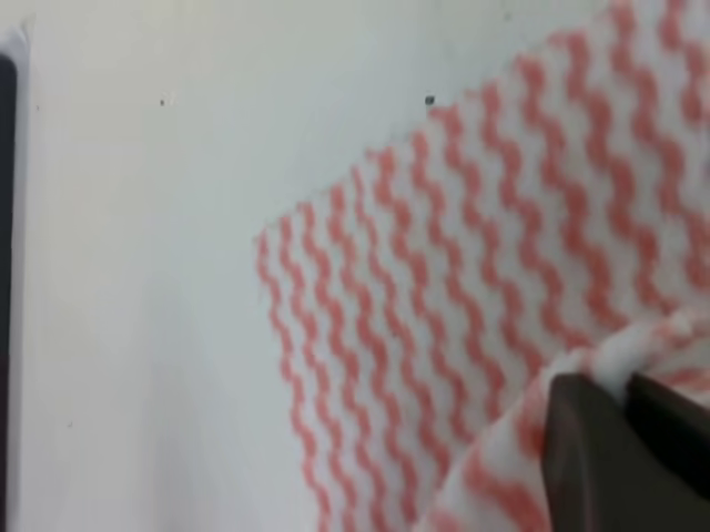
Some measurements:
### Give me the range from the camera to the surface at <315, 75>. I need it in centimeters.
Somewhere near 28.5 centimeters.

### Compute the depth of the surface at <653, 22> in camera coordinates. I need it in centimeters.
It's about 19.6 centimeters away.

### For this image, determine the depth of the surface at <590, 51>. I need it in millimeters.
207 millimeters from the camera.

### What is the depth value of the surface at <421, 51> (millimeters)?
Around 250 millimeters.

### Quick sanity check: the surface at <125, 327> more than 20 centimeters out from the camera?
yes

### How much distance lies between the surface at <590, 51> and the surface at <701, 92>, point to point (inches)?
Somewhere around 1.4 inches.

